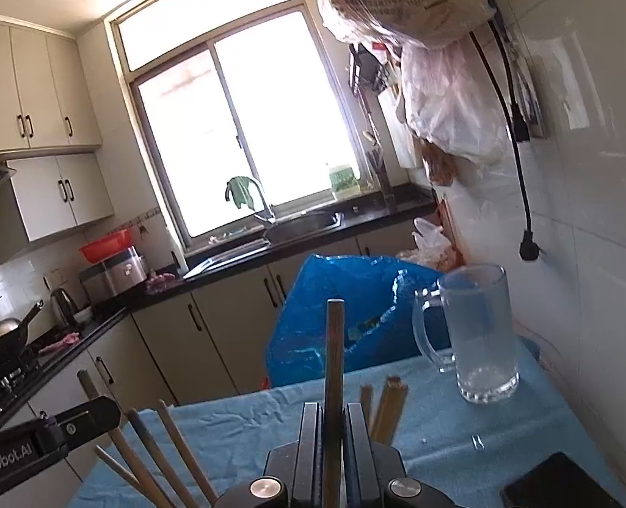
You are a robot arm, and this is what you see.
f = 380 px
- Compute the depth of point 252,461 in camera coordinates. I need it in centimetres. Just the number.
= 41.6
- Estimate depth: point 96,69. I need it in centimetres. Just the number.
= 189.3
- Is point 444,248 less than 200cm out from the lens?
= Yes
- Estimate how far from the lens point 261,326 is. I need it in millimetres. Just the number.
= 1566
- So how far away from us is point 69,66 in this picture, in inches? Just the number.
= 68.7
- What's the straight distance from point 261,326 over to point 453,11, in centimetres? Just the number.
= 139.0
